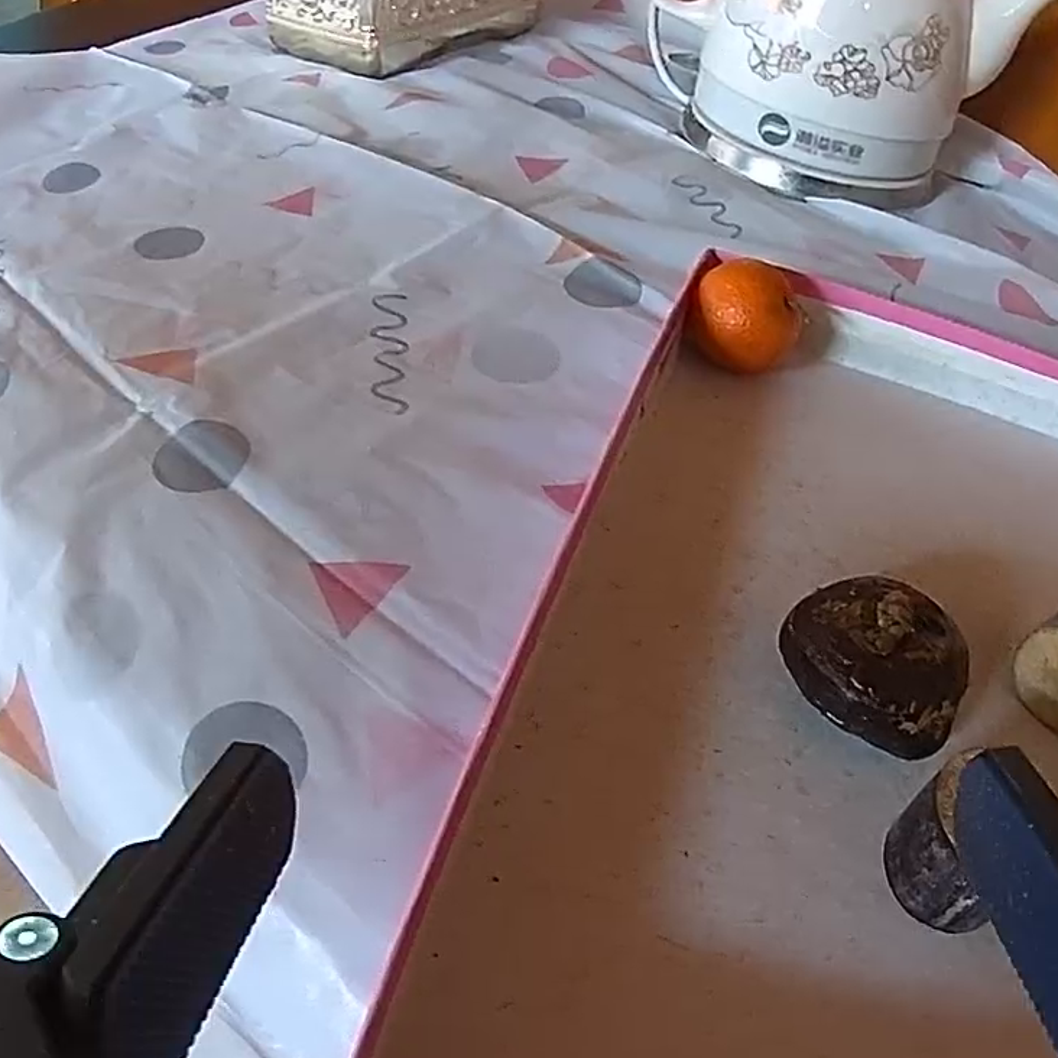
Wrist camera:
Query: If the orange at (745, 312) stays put, does the pink-rimmed shallow tray at (665, 1003) need a nudge closer to the camera or farther from the camera to meet it? Answer in JSON.
Result: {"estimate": "farther"}
Query: To bring the pink-rimmed shallow tray at (665, 1003) to the white ceramic kettle, is the motion to the right or to the left in the image? Answer in JSON.
Result: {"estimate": "right"}
Query: Tell me whether the orange at (745, 312) needs to go down or up in the image to reach the pink-rimmed shallow tray at (665, 1003). Answer in JSON.
Result: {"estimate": "down"}
